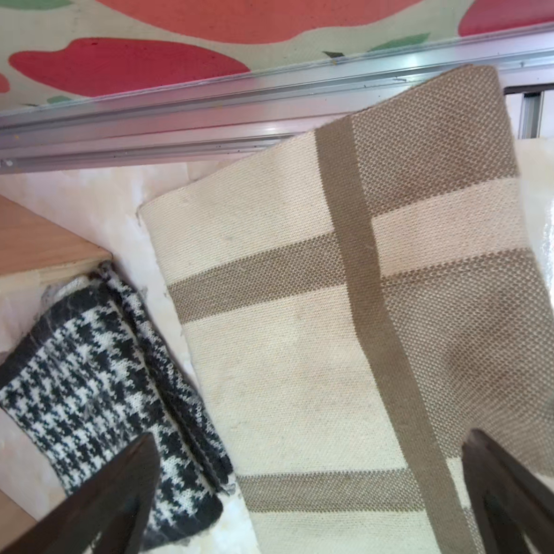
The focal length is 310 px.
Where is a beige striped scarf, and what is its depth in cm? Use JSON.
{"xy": [292, 364], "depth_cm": 21.0}
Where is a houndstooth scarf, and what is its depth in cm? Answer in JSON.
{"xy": [89, 379], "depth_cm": 25.6}
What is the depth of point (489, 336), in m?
0.155
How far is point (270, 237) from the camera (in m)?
0.199
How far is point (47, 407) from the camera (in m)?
0.279
